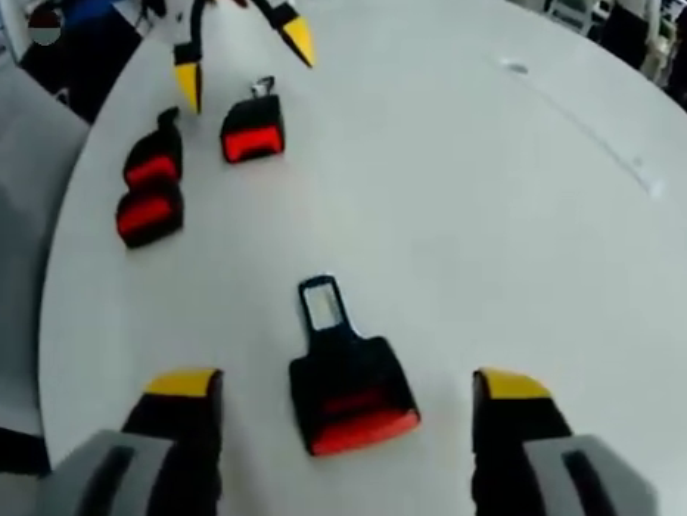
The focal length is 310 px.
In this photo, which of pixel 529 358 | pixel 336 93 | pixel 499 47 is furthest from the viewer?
pixel 499 47

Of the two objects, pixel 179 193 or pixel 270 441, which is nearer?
pixel 270 441

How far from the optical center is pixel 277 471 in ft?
0.415

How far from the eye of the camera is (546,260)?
179 mm

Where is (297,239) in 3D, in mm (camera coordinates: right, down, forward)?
(-30, -12, 198)

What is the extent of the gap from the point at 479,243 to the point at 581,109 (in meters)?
0.306

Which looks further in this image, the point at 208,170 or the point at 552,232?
the point at 208,170

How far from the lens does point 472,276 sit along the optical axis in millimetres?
177

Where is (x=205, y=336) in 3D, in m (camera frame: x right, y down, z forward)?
(-0.080, 0.047, 0.166)

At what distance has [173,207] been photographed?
0.189 m

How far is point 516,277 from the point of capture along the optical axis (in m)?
0.175

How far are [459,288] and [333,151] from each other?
146mm

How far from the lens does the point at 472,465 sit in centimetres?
12.2

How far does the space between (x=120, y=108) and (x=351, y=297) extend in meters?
0.467

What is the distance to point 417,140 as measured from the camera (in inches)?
9.66

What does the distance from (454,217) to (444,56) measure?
0.298 m

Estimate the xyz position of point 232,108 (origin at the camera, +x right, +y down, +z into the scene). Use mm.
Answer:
(-100, -134, 244)

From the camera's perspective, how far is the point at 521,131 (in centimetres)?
25.2

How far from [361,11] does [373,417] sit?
0.703m

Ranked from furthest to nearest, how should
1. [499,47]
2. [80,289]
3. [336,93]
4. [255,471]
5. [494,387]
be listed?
[499,47], [336,93], [80,289], [255,471], [494,387]

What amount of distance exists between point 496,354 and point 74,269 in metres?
0.322

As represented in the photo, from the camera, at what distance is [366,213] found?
0.207 meters

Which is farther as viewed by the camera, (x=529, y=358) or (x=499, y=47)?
(x=499, y=47)
